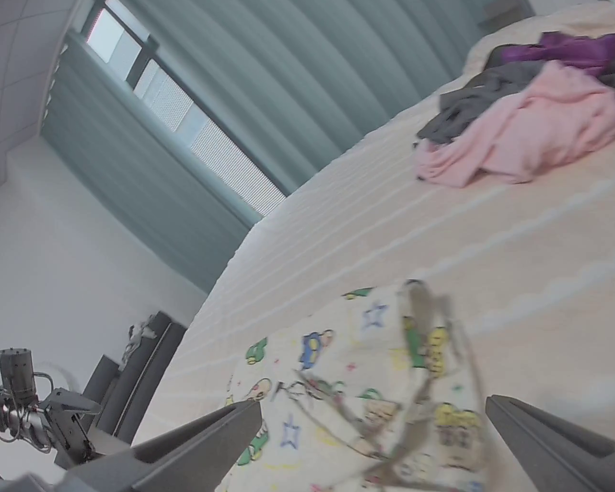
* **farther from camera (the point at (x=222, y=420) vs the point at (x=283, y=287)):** the point at (x=283, y=287)
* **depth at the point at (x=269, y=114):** 152.9 cm
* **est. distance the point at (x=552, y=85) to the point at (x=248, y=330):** 61.2 cm
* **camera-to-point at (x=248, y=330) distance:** 48.3 cm
